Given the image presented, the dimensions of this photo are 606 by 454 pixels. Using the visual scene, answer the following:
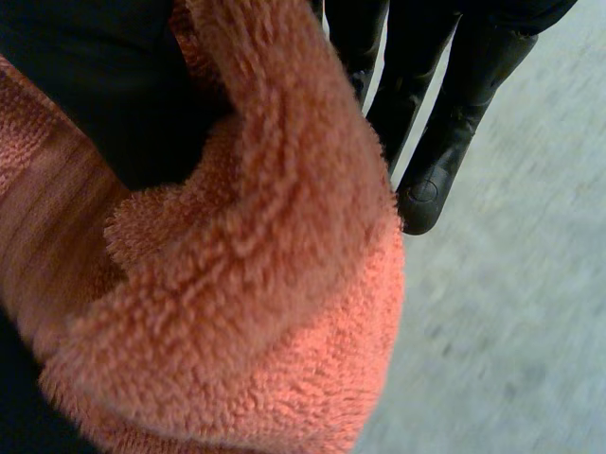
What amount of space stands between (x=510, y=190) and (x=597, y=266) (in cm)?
11.8

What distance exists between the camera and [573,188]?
41.6 centimetres

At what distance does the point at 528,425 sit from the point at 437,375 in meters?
0.100

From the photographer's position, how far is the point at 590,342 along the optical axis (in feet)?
1.277

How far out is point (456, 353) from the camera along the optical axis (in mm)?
418

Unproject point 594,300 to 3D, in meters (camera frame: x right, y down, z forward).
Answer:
(0.315, 0.082, 0.395)

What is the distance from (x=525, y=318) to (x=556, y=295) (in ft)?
0.133

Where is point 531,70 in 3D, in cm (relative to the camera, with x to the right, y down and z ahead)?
(28.1, -18.6, 44.7)

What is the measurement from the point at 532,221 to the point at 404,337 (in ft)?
0.644

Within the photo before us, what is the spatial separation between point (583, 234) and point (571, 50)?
0.221 metres

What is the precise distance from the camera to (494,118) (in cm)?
44.9

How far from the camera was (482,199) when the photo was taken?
0.438 meters

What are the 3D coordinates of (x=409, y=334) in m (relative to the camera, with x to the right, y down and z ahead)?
(0.128, 0.129, 0.433)

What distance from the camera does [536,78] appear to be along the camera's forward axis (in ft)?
1.457

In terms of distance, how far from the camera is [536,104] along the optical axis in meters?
0.440

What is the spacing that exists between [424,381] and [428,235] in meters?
0.168

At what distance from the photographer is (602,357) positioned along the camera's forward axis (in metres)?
0.385

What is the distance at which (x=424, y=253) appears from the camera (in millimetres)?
443
